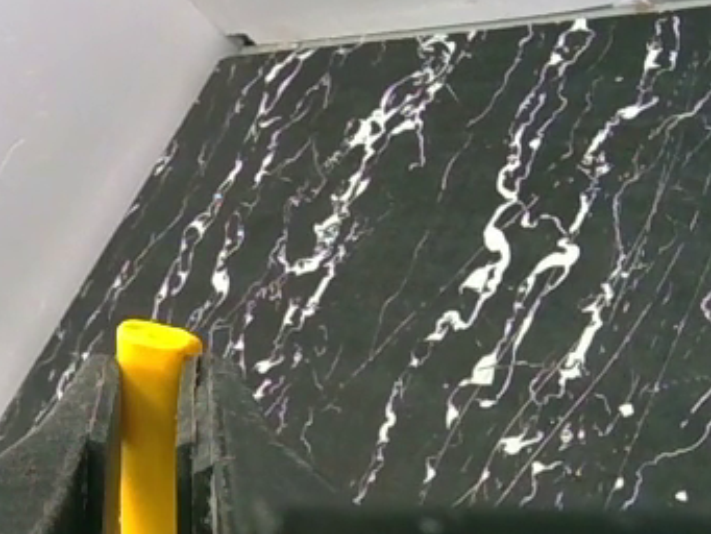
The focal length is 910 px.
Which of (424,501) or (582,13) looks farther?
(582,13)

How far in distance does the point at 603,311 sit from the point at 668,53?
17.3 centimetres

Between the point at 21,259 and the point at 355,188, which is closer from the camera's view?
the point at 355,188

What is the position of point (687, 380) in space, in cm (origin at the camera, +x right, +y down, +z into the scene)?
(14.7, 5.1, 43.7)

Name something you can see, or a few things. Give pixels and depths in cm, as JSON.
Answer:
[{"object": "cap", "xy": [155, 432], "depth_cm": 14.3}]

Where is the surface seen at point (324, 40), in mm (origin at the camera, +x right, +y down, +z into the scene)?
(-30, -195, 786)

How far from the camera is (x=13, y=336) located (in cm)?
76.3

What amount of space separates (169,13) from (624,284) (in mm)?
547

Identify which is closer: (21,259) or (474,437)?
(474,437)

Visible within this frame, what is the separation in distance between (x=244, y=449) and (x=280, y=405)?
0.47 metres

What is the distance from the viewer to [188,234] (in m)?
0.73

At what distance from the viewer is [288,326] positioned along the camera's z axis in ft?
1.97

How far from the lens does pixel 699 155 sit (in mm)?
504

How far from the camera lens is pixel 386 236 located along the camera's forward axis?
0.60 m

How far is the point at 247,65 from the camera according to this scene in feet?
2.71

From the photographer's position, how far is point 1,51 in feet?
2.41

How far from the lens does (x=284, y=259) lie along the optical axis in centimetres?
64.2

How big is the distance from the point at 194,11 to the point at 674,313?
0.58 metres
